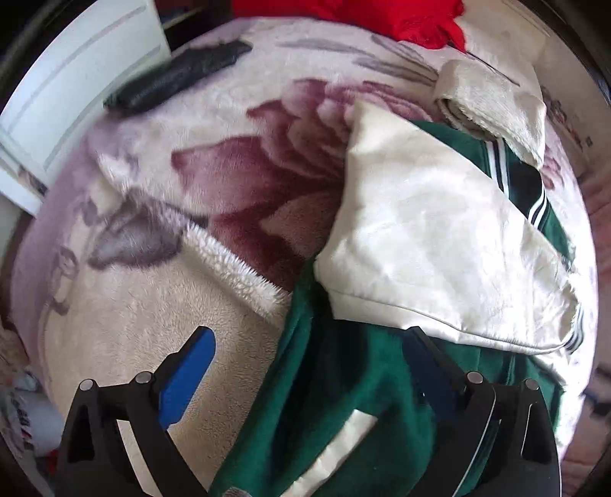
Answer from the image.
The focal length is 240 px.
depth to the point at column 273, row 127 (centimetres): 28.0
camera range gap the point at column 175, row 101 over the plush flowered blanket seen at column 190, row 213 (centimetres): 7.1
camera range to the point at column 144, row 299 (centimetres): 19.9
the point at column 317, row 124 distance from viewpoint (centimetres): 28.3
